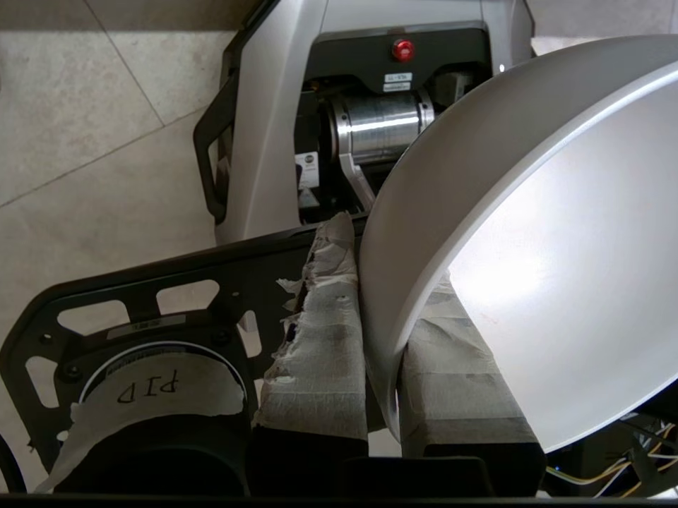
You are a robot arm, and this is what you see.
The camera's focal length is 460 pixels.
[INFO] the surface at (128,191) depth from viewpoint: 86.3 cm
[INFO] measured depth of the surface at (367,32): 59.5 cm
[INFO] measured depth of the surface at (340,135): 71.3 cm
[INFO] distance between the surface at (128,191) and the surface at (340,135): 43.3 cm
